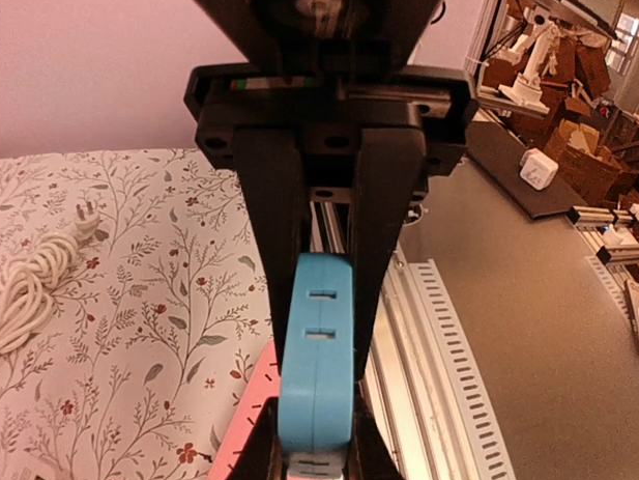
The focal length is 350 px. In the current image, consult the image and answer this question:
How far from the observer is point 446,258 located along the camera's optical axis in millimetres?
456

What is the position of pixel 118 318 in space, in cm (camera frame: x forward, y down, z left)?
(32.1, 8.3, 20.8)

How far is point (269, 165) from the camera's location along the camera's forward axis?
10.1cm

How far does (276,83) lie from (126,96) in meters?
0.58

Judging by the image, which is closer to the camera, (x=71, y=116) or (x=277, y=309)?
(x=277, y=309)

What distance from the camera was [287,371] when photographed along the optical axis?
0.08 metres

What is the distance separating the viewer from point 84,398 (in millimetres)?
253

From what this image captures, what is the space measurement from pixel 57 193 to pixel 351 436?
56.2cm

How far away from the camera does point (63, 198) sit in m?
0.43

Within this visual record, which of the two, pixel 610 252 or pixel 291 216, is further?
pixel 610 252

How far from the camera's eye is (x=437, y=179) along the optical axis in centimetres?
59.7

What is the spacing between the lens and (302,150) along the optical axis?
113mm

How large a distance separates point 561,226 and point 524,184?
11.6cm

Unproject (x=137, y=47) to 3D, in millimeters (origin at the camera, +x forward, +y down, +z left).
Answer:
(478, -323, 306)

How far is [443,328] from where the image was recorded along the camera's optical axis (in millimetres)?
373

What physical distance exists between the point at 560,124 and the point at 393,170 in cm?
244.2

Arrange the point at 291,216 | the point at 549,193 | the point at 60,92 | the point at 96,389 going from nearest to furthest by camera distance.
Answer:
1. the point at 291,216
2. the point at 96,389
3. the point at 60,92
4. the point at 549,193
